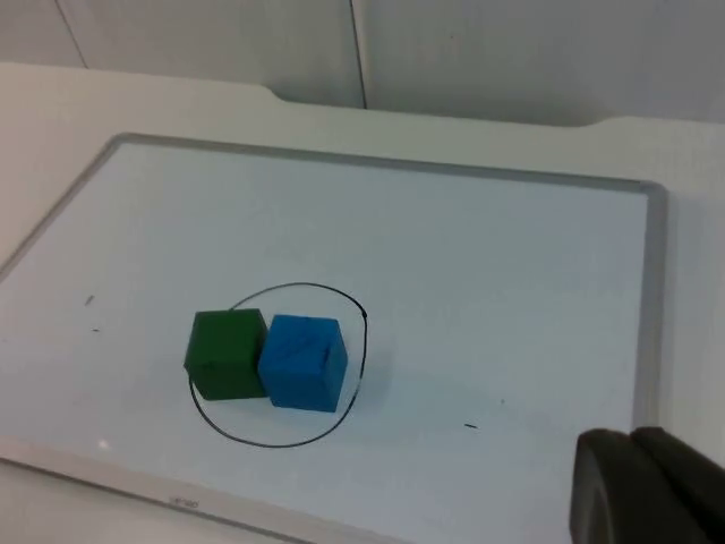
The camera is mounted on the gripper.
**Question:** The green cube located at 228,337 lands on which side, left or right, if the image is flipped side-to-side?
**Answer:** right

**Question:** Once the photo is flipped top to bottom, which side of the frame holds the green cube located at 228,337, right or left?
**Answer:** left

